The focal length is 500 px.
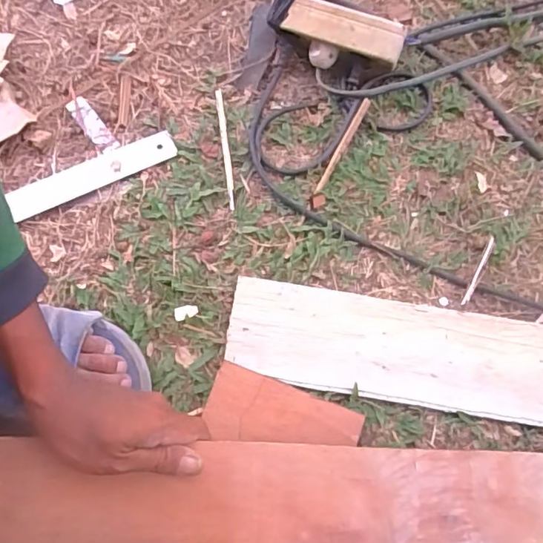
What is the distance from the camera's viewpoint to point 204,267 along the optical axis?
1.752ft

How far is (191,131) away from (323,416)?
1.162 ft

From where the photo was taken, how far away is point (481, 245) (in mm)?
539

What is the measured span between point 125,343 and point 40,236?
0.549ft

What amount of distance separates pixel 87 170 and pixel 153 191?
0.080 metres

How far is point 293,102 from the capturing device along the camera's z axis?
597 millimetres

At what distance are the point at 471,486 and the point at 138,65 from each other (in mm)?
580

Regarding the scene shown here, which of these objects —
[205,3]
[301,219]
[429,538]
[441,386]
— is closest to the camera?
[429,538]

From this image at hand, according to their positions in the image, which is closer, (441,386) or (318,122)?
(441,386)

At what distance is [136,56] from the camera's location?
619 mm

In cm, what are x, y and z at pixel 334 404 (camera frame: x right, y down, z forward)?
(6.0, 12.6, 47.8)

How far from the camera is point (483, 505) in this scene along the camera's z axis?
16.81 inches

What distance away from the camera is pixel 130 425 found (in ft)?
1.279

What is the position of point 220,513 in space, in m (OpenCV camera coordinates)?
(-0.042, 0.200, 0.415)

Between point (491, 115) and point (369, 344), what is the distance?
32.1 cm

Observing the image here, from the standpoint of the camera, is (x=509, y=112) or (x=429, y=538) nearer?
(x=429, y=538)

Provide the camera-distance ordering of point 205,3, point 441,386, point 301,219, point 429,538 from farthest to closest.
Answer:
point 205,3 → point 301,219 → point 441,386 → point 429,538

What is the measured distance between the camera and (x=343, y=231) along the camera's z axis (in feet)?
1.776

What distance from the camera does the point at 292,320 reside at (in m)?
0.506

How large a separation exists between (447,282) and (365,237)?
0.098 metres

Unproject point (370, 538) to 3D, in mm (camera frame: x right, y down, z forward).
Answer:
(82, 222, 417)

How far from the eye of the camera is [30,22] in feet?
2.090

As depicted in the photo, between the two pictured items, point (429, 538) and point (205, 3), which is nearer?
point (429, 538)
